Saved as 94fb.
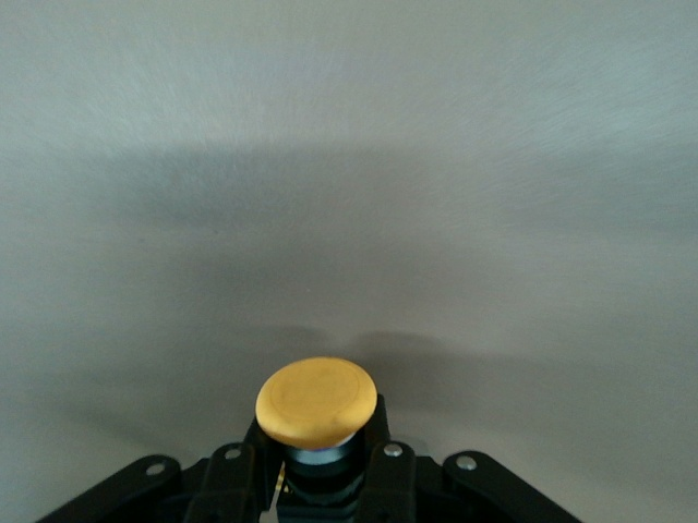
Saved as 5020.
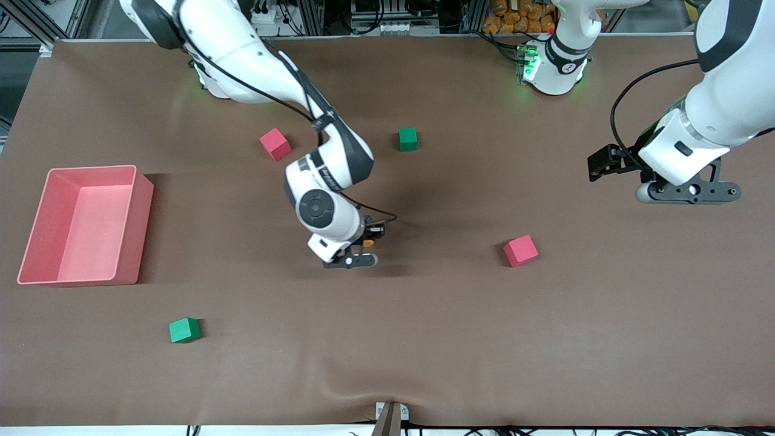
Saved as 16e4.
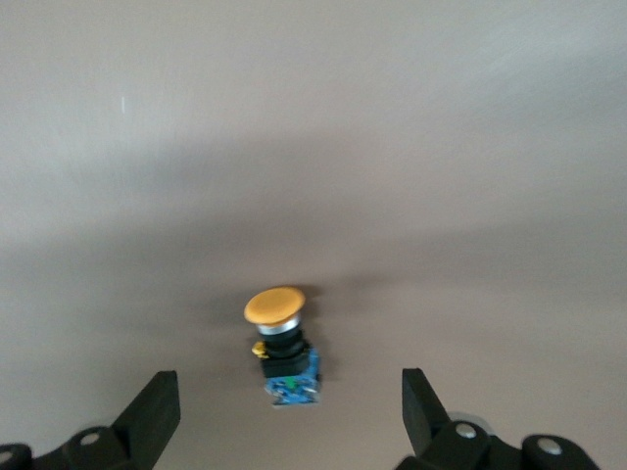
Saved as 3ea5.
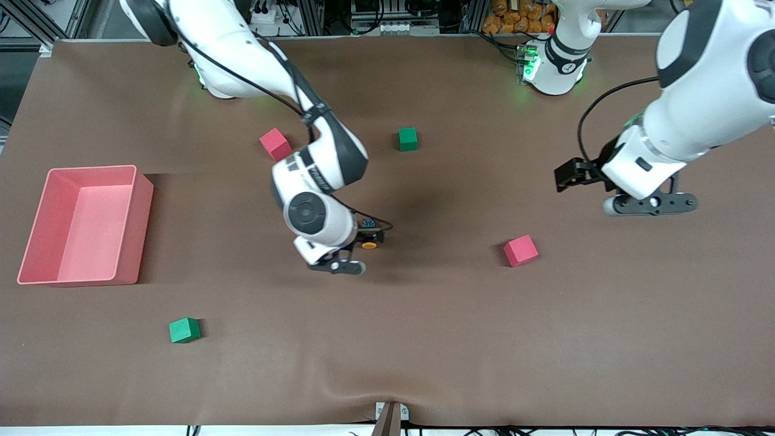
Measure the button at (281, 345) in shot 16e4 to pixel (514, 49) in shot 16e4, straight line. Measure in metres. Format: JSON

{"value_m": 0.221}

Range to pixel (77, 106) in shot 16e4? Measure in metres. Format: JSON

{"value_m": 0.243}

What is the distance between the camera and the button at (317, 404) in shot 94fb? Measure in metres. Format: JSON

{"value_m": 0.134}

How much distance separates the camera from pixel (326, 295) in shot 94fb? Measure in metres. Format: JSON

{"value_m": 0.179}

